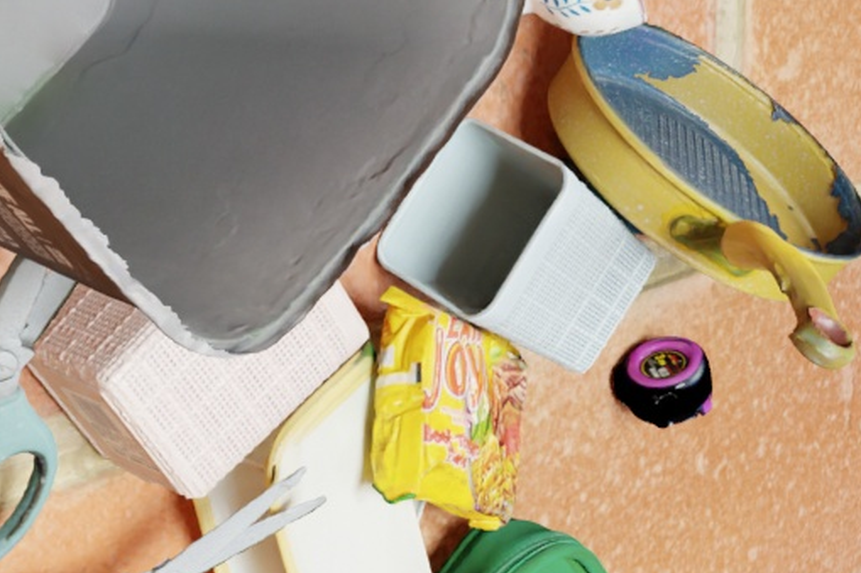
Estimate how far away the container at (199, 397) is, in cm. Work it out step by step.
Endpoints: (37, 341), (368, 339)
True span ≈ 14.4 cm
Span in the image = √((368 - 37)² + (341 - 339)²) = 331 px
Focal length ≈ 1550 px
Depth = focal length · true span / span in the image = 1550 · 14.4 / 331 = 67.4 cm
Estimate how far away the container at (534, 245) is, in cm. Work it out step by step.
Endpoints: (415, 181), (624, 315)
True span ≈ 13.0 cm
Span in the image = √((624 - 415)² + (315 - 181)²) = 248 px
Depth = focal length · true span / span in the image = 1550 · 13.0 / 248 = 81.2 cm
